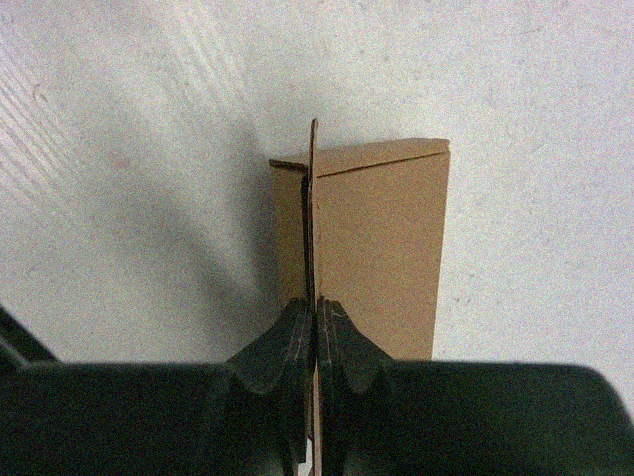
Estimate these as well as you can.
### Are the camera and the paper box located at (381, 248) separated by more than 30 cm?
no

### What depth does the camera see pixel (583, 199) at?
27.6 cm

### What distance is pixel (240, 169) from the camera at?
17.0 cm

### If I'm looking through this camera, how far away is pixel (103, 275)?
16.0 cm

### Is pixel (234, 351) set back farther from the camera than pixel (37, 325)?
yes

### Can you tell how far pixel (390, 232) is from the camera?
17.2 cm

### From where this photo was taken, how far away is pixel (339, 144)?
18.6 cm

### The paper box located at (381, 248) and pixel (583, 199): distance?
19.7 cm

